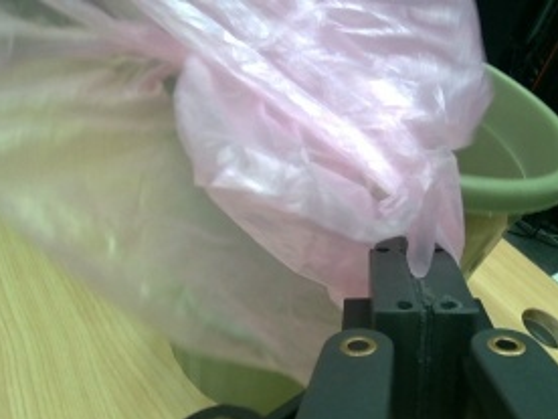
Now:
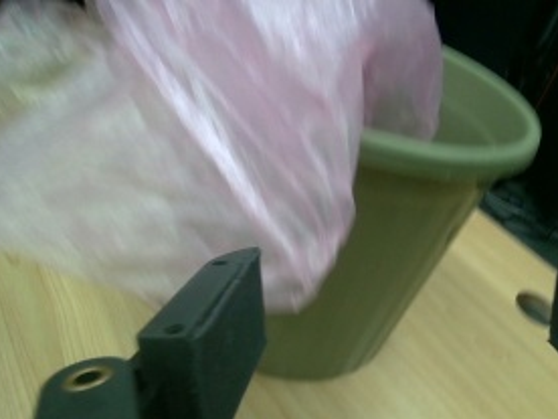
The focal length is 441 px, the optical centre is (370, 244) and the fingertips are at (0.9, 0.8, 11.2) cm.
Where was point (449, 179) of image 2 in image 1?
[488, 219]
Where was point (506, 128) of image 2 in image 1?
[543, 154]
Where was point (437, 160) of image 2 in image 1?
[479, 201]
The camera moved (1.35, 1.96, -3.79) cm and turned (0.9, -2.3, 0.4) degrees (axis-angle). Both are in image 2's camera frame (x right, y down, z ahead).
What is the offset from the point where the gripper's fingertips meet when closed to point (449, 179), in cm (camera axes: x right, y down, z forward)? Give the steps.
Match in image 1: (488, 219)
Lens distortion: small
Without the rotation = (488, 219) rotated by (-0.9, 2.3, -0.4) degrees = (507, 225)
Shift in x = 507 − 449 = 58 px
Pixels from centre = 507 − 370 = 137 px
Depth = (focal length × move right − pixels from centre × move ahead) ÷ shift = (441 × 1.35 − 137 × (-3.79)) ÷ 58 = (595.35 − (-519.23)) ÷ 58 = 1114.58 ÷ 58 = 19.2 cm
Right of the camera = (x − centre x) × depth ÷ focal length = (449 − 370) × 19.2 ÷ 441 = 3.4 cm
Down from the camera = (y − centre y) × depth ÷ focal length = (179 − 244) × 19.2 ÷ 441 = -2.8 cm
From the fingertips = (right, down, depth) − fingertips = (3.4, -2.8, 19.2) − (0.9, 0.8, 11.2) = (2.5, -3.6, 8.0) cm
Between the fingers? no
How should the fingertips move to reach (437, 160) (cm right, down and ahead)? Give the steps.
Match in image 1: (479, 201)
Lens distortion: small
Without the rotation = (479, 201) rotated by (-0.9, 2.3, -0.4) degrees = (498, 207)
Shift in x = 498 − 437 = 61 px
Pixels from centre = 498 − 370 = 128 px
Depth = (focal length × move right − pixels from centre × move ahead) ÷ shift = (441 × 1.35 − 128 × (-3.79)) ÷ 61 = (595.35 − (-485.12)) ÷ 61 = 1080.47 ÷ 61 = 17.7 cm
Right of the camera = (x − centre x) × depth ÷ focal length = (437 − 370) × 17.7 ÷ 441 = 2.7 cm
Down from the camera = (y − centre y) × depth ÷ focal length = (160 − 244) × 17.7 ÷ 441 = -3.4 cm
From the fingertips = (right, down, depth) − fingertips = (2.7, -3.4, 17.7) − (0.9, 0.8, 11.2) = (1.8, -4.2, 6.5) cm
Between the fingers? no
